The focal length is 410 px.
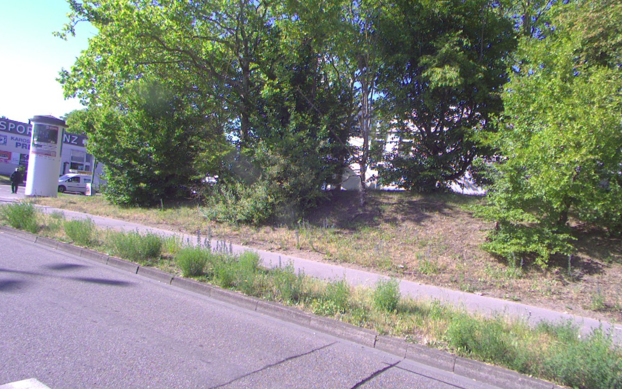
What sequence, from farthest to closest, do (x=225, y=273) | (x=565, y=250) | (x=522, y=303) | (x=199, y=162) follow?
(x=199, y=162) → (x=565, y=250) → (x=522, y=303) → (x=225, y=273)

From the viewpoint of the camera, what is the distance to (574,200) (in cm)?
1022

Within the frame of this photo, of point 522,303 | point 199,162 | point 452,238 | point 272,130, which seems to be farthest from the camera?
point 199,162

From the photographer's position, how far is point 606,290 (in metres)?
8.18

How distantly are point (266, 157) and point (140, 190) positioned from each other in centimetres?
620

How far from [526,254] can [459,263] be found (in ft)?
5.58

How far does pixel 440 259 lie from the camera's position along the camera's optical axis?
33.3ft

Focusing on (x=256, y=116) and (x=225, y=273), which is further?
(x=256, y=116)

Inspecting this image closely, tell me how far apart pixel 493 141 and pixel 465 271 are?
392 cm

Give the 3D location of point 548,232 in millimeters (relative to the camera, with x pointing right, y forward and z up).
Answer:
(5709, 9601, -865)

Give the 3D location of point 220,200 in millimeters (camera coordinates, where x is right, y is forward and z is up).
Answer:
(-3145, 14744, -231)

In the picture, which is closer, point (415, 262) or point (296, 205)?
point (415, 262)

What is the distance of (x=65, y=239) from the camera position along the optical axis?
32.8 ft

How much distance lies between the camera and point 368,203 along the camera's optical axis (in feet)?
47.5

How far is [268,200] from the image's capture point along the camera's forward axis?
14.0 meters

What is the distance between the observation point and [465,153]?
1342 cm

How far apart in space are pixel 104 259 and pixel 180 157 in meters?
9.25

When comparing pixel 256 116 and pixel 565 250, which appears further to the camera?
pixel 256 116

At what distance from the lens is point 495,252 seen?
9541 mm

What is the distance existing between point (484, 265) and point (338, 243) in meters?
4.00

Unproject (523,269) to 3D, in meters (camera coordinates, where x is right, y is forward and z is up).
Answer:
(4.98, 9.33, -1.68)

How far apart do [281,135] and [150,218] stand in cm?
595

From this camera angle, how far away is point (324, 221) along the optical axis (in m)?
13.6
